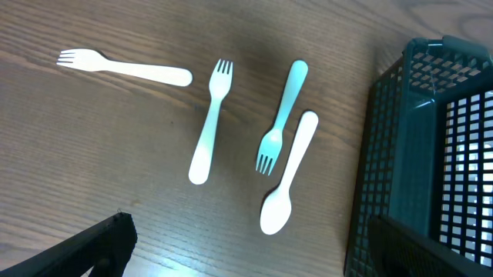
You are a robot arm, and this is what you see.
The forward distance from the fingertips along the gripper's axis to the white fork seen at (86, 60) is 9.4 inches.
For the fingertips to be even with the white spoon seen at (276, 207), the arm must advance 6.2 inches.
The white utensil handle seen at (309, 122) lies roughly 9.6 inches from the fingertips.
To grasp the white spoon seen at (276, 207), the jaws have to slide right.
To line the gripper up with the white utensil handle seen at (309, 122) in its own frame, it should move 3.1 inches to the right and 2.0 inches down.
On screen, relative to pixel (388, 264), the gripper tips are higher.
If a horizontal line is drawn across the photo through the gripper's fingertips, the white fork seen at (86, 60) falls above it.
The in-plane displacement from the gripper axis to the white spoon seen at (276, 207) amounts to 1.3 inches to the right and 5.1 inches down.
